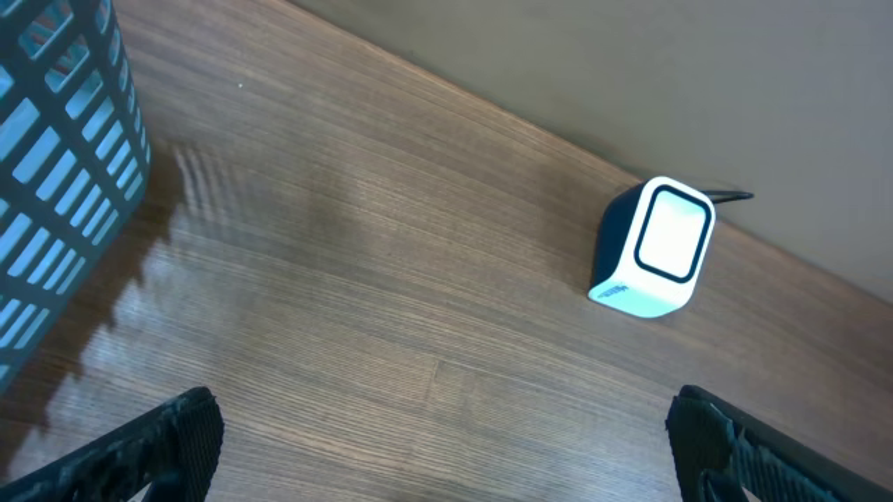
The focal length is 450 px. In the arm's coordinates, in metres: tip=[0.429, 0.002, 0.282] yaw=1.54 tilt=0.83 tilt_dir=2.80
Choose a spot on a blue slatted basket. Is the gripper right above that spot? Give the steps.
Blue slatted basket: pixel (76, 154)
Where the gripper would land: (326, 403)
Offset right in the picture ≈ -0.148 m
Offset up in the picture ≈ 0.121 m
Picture right, in the arm's axes = (cos(yaw), sin(yaw)) = (cos(1.54), sin(1.54)) = (0.031, 1.000)
Picture up, in the arm's axes = (-sin(yaw), cos(yaw)) = (-1.000, 0.031)
Move = offset right × picture right + offset up × picture up = -0.148 × (0.031, 1.000) + 0.121 × (-1.000, 0.031) = (-0.126, -0.144) m
Goal = tip + move = (0.429, 0.002) + (-0.126, -0.144) = (0.303, -0.142) m
Distance to move = √((-0.126)² + (-0.144)²) = 0.191 m
Lined up (within 0.02 m)? 0.191 ≥ 0.02, so no
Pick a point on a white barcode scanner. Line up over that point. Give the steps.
White barcode scanner: pixel (656, 230)
Where the gripper would land: (326, 403)
Offset right in the picture ≈ 0.282 m
Offset up in the picture ≈ 0.157 m
Picture right, in the arm's axes = (cos(yaw), sin(yaw)) = (cos(1.54), sin(1.54)) = (0.031, 1.000)
Picture up, in the arm's axes = (-sin(yaw), cos(yaw)) = (-1.000, 0.031)
Move = offset right × picture right + offset up × picture up = 0.282 × (0.031, 1.000) + 0.157 × (-1.000, 0.031) = (-0.148, 0.287) m
Goal = tip + move = (0.429, 0.002) + (-0.148, 0.287) = (0.281, 0.289) m
Distance to move = √((-0.148)² + 0.287²) = 0.323 m
Lined up before the move (within 0.02 m)? 0.323 ≥ 0.02, so no
